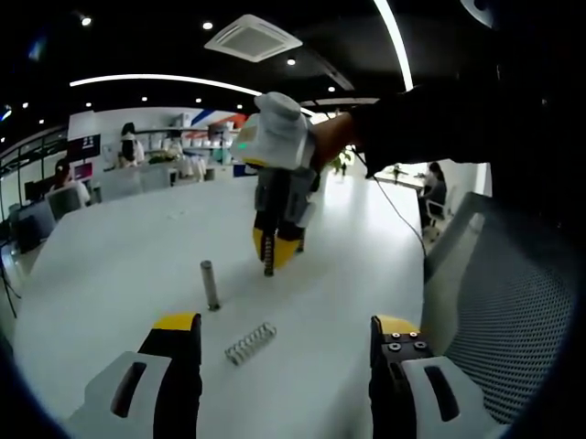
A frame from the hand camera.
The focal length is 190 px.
How far is the spring located at (268, 254) from the spot at (424, 288), in centimeters? Answer: approximately 26.1 cm
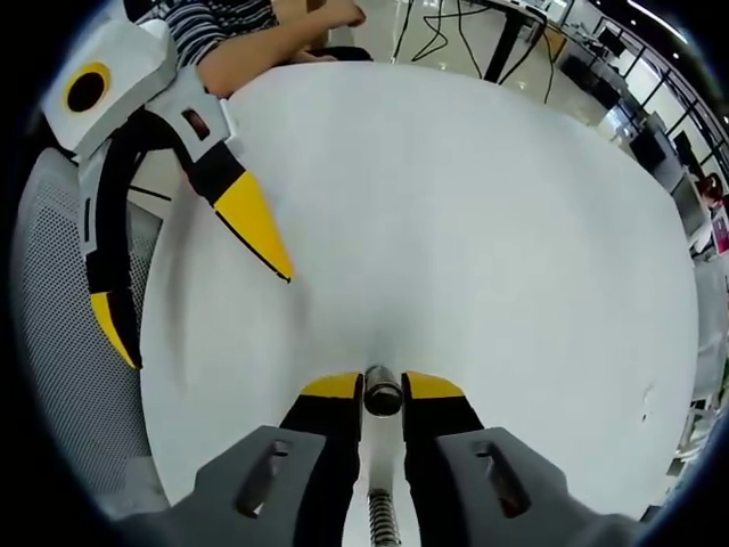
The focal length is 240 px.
How far is the spot at (415, 326) from the spot at (343, 268), in centimeters? Answer: approximately 5.8 cm
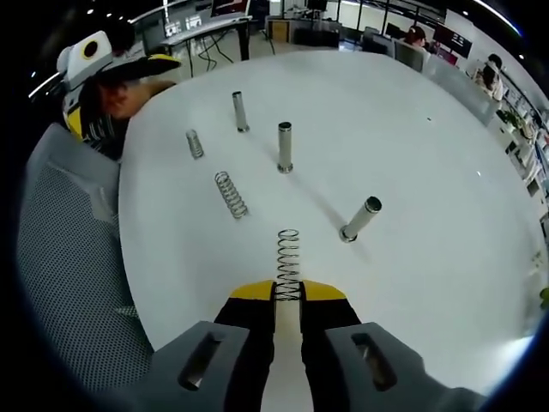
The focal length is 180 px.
How far is the end pin located at (359, 220) from the spring located at (287, 253), in centimeters? Answer: approximately 6.6 cm
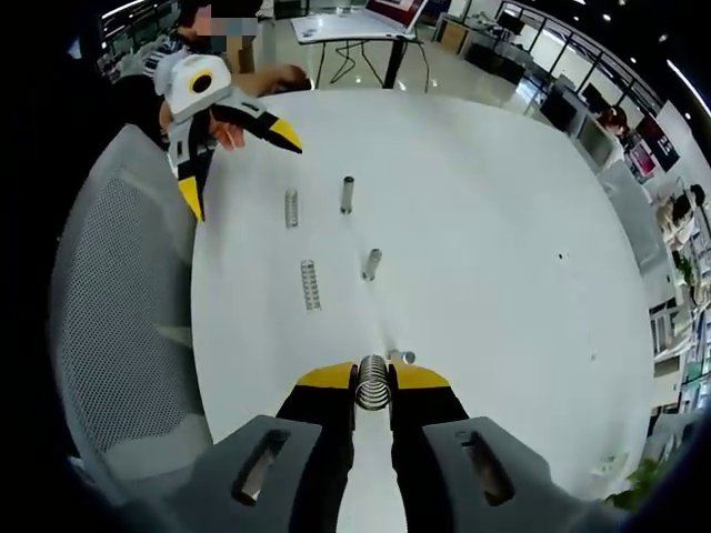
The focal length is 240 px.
How far is the spot at (450, 338) from the spot at (340, 362), in centimeters? Answer: approximately 12.7 cm
